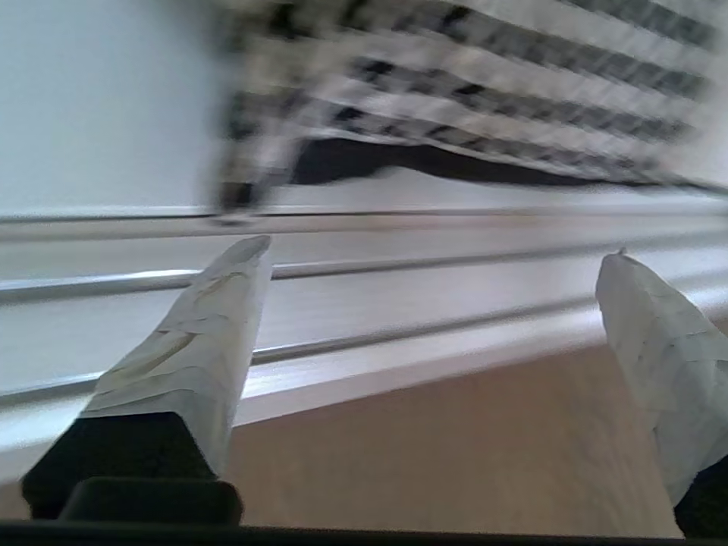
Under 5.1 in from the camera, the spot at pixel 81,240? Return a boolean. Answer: false
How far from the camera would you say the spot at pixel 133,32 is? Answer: approximately 9.1 in
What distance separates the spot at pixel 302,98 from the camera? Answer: approximately 6.6 in
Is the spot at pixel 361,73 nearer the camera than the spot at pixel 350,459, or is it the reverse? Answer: the spot at pixel 361,73
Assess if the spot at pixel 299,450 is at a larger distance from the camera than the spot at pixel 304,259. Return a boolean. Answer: true
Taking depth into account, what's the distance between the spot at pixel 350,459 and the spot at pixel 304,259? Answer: approximately 6.2 in
